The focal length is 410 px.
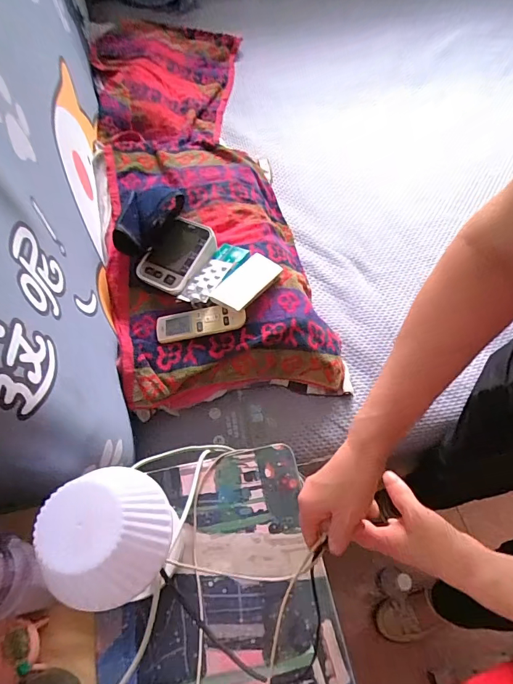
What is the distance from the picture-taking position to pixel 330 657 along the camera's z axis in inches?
19.90

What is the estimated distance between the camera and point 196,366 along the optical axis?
2.273 ft

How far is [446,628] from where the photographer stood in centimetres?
98.1

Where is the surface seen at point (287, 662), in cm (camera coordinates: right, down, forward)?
(3.7, 39.4, 50.1)

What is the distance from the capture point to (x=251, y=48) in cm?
151.4

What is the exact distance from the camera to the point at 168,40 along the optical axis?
126.9cm

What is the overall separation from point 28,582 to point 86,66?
1129 millimetres

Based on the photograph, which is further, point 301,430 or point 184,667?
point 301,430

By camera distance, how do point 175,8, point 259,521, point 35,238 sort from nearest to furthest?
point 35,238
point 259,521
point 175,8

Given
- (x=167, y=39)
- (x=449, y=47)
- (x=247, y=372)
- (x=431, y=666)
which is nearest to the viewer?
(x=247, y=372)

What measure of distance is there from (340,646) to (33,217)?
0.643 meters

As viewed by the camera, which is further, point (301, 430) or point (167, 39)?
point (167, 39)

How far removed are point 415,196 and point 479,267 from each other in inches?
71.13

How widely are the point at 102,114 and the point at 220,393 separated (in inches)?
31.68

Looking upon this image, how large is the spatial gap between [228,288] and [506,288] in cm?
46.1

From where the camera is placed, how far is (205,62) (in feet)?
4.432

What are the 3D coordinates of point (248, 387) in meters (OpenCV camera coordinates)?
(-0.016, 0.090, 0.798)

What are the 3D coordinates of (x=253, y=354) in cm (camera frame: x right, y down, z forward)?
(-0.6, 2.2, 71.7)

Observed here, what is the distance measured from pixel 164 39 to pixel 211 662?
5.043ft

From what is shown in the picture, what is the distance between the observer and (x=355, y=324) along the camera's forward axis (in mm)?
883

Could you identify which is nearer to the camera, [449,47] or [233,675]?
[233,675]

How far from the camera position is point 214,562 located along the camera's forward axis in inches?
21.70

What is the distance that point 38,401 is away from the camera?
0.384 metres
